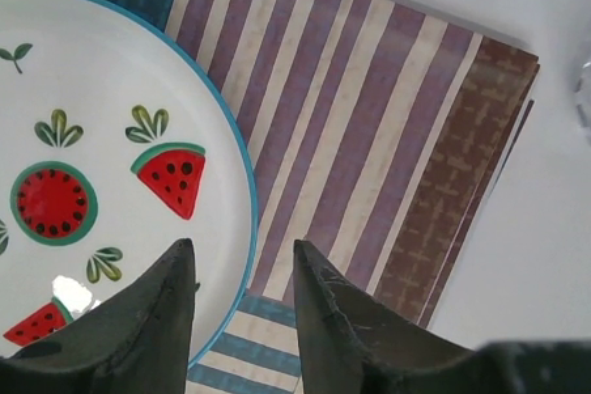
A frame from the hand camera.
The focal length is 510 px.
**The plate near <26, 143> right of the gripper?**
No.

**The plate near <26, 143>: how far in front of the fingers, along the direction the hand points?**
9.1cm.

